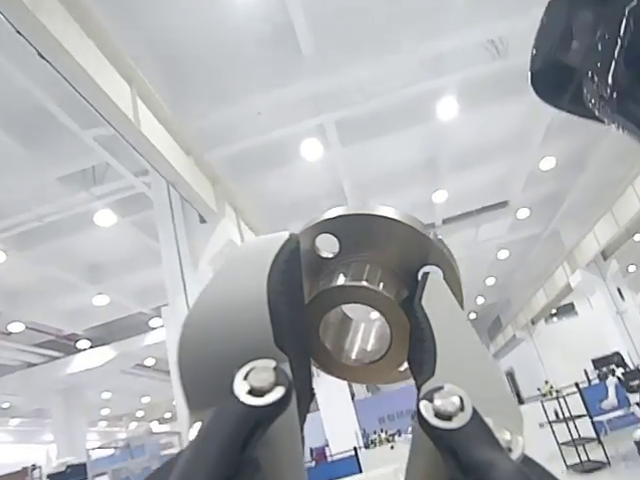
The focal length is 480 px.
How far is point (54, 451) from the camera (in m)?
6.795
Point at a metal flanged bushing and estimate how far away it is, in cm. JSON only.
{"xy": [362, 259], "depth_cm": 13.3}
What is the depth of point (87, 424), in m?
7.073
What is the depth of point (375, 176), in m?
6.576
